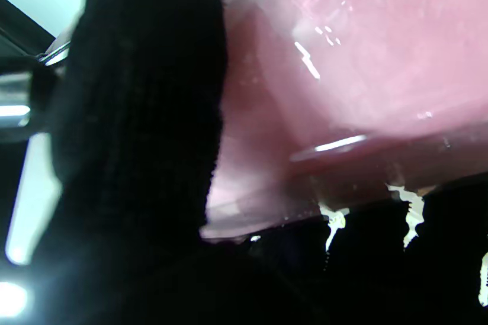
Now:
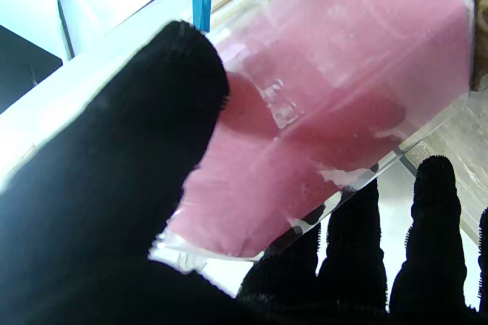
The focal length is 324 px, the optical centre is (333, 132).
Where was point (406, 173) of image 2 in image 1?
out of view
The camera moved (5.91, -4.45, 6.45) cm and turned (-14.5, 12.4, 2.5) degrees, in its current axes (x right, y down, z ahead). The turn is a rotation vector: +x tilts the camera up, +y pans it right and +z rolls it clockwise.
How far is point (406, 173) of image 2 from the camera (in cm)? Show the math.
Match in image 1: out of view, so can't triangulate
Estimated depth ≈ 51.5 cm
